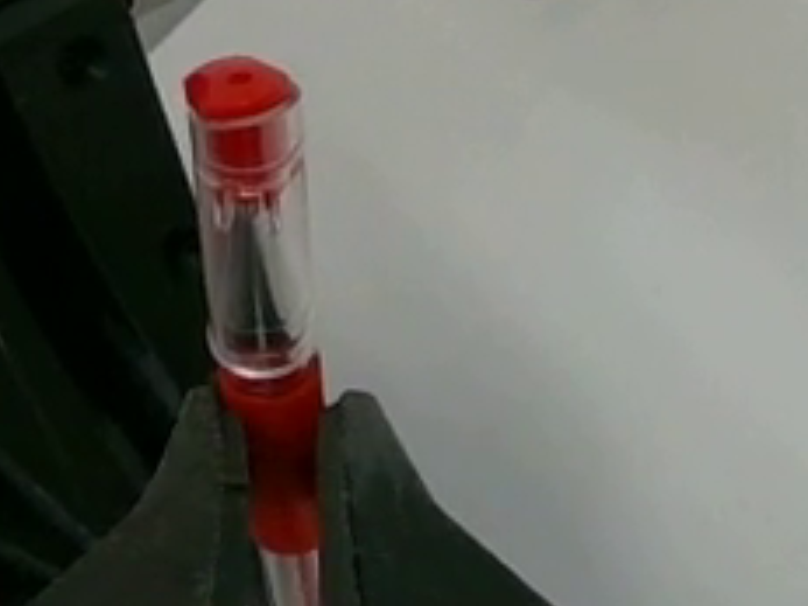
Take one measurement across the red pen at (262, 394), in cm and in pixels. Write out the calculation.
Real size ≈ 1.0 cm
Opposite edges: (221, 398), (322, 389)
Apparent size = sqrt((322 - 221)^2 + (398 - 389)^2) = 101 px
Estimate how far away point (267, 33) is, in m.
0.767
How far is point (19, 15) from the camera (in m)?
0.199
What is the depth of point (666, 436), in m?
0.540
